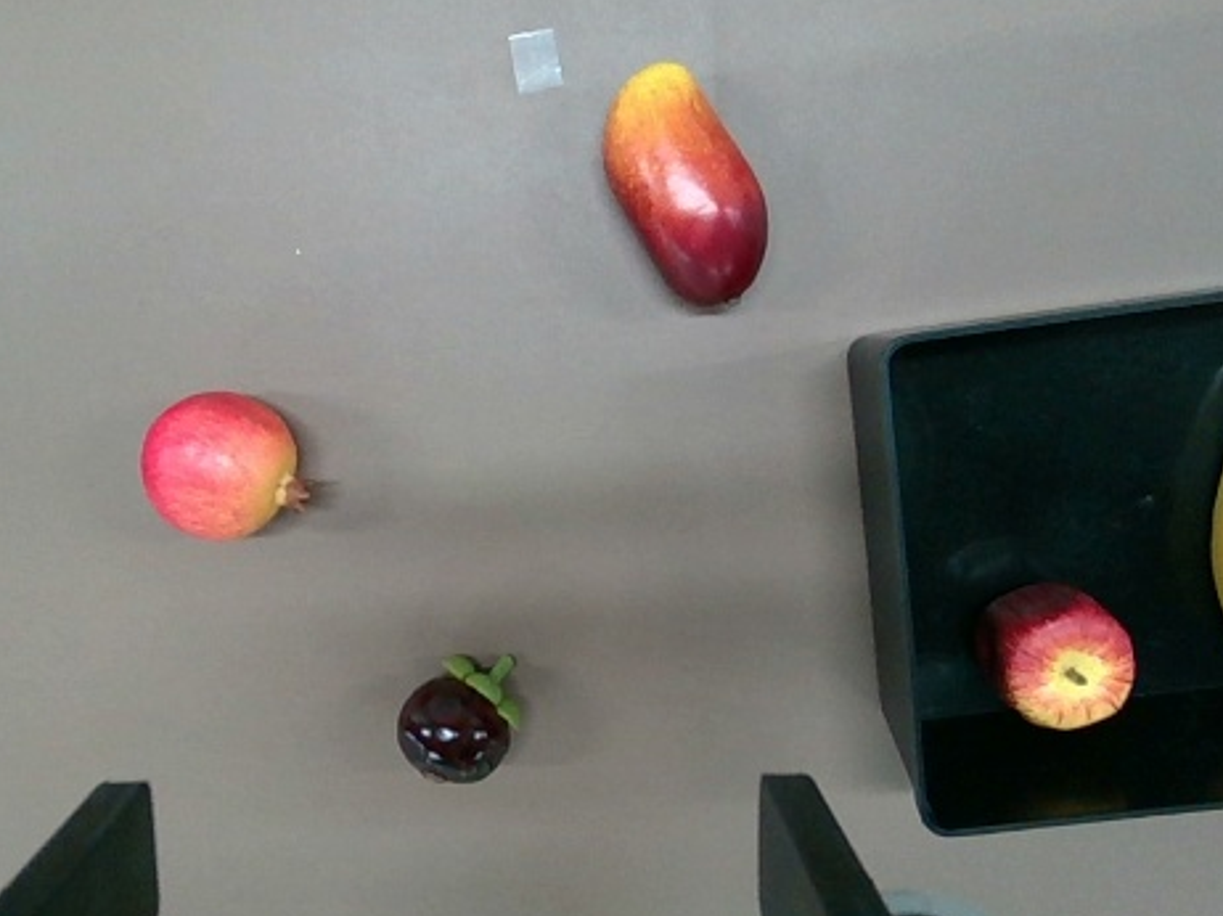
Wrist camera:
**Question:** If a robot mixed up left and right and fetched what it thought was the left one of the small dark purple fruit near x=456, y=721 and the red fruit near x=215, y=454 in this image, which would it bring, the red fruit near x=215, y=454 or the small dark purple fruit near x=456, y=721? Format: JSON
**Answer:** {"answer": "the small dark purple fruit"}

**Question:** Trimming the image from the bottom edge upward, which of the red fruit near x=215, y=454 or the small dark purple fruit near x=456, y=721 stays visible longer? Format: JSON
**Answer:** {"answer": "the red fruit"}

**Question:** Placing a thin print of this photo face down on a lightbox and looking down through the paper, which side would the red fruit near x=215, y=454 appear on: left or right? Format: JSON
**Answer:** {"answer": "right"}

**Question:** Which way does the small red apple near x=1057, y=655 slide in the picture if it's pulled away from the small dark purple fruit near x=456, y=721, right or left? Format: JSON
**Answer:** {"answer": "right"}

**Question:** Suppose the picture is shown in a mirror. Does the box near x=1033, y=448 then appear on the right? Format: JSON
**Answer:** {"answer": "no"}

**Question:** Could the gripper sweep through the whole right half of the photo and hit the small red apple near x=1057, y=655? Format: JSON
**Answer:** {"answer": "yes"}

